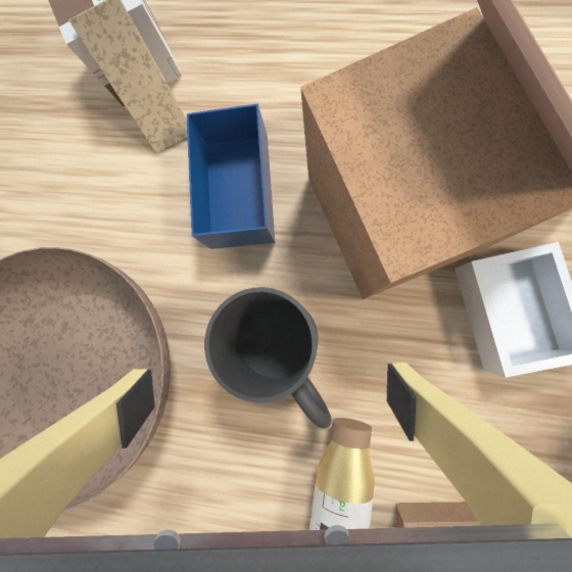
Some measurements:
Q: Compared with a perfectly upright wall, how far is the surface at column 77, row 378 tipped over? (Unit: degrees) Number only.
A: 90
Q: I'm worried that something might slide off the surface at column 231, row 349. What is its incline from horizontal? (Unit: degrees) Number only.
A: 90
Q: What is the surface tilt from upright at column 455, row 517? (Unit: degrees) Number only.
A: 1
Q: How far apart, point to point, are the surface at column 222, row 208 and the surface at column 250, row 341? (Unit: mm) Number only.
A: 124
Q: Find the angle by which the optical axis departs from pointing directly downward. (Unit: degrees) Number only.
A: 9
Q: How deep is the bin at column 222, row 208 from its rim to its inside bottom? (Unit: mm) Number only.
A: 45
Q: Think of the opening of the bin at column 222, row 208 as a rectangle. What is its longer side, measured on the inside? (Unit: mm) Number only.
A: 100
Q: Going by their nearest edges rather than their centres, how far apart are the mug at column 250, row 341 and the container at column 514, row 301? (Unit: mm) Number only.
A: 125
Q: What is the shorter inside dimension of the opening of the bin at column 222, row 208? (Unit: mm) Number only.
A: 57
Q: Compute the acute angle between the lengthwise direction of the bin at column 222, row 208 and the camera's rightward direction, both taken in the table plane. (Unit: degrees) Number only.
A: 86
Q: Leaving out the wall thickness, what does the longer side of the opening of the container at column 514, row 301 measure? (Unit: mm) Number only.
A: 74
